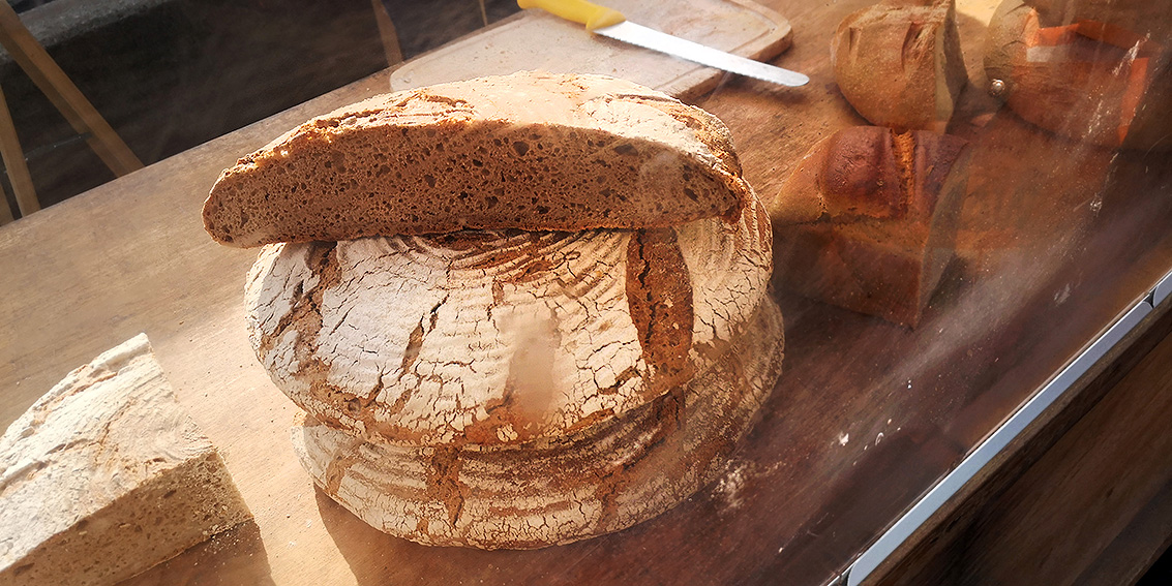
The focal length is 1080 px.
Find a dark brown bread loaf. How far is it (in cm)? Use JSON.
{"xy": [485, 162], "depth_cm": 55.4}
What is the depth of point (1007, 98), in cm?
52.3
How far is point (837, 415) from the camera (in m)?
0.56
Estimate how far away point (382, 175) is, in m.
0.56
